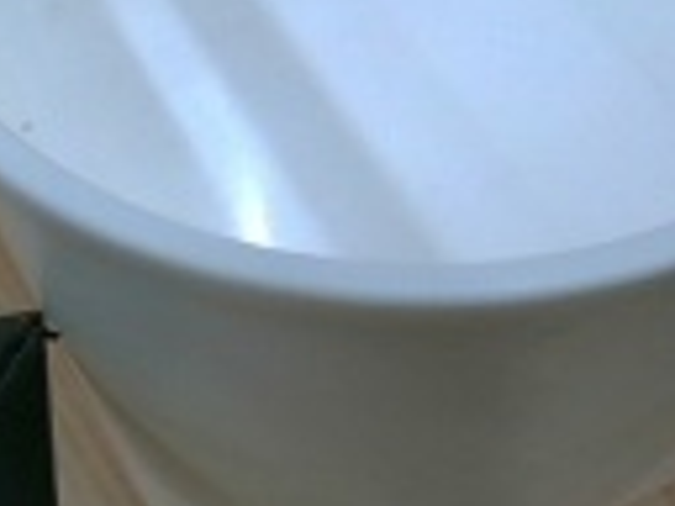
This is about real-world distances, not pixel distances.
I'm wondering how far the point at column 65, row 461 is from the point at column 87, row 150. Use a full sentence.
From the point at column 87, row 150 to the point at column 65, row 461 it is 5.1 cm.
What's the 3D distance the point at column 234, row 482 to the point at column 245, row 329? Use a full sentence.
Going straight from the point at column 234, row 482 to the point at column 245, row 329 covers 2.8 cm.
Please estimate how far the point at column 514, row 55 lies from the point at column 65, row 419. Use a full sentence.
The vector from the point at column 514, row 55 to the point at column 65, row 419 has a length of 9.4 cm.
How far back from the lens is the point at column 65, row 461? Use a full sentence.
The range from the camera to the point at column 65, row 461 is 15.7 cm.
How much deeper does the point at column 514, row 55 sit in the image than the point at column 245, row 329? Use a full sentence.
The point at column 514, row 55 is farther from the camera than the point at column 245, row 329 by 12.0 cm.
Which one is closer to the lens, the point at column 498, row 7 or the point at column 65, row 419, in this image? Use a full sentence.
Between the point at column 498, row 7 and the point at column 65, row 419, the one closer to the camera is the point at column 65, row 419.
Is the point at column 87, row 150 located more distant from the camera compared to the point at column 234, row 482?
yes
